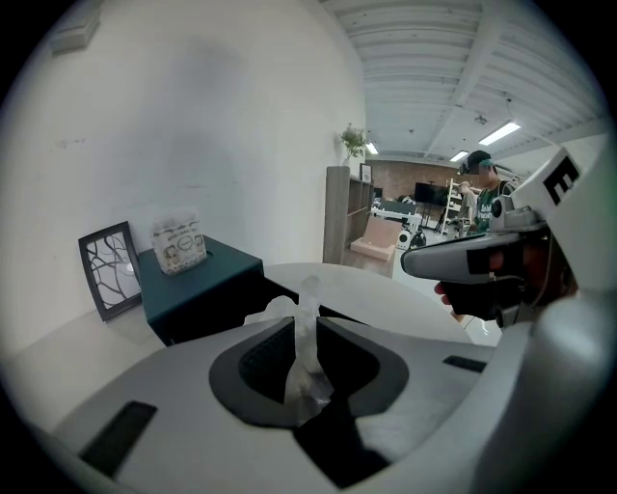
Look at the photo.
Input: If you measured from the camera, would pixel (384,238) or pixel (306,138) be closer?
Output: pixel (306,138)
Input: How far back from the lens is pixel (423,275)? Answer in inches.
Output: 3.8
Input: So how far away from us is pixel (182,230) in this picture? Answer in inches.
Output: 5.9
Input: I'd like the distance from the camera to pixel (412,272). Answer in inches.
Output: 4.1
Input: Of the two, pixel (223,268) and pixel (305,185), which is closest to the camera?
Output: pixel (223,268)
